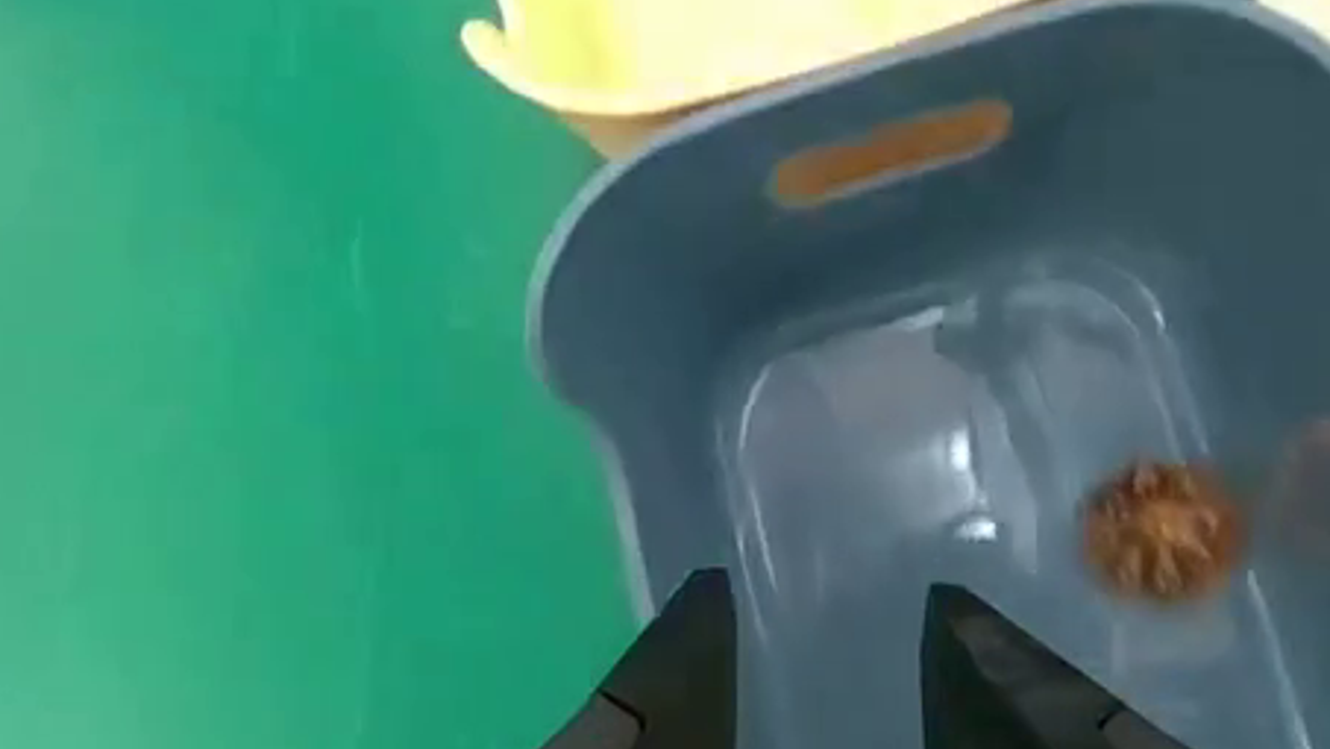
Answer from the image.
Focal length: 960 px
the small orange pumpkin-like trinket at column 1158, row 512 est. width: 2.5cm
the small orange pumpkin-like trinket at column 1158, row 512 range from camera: 16.0cm
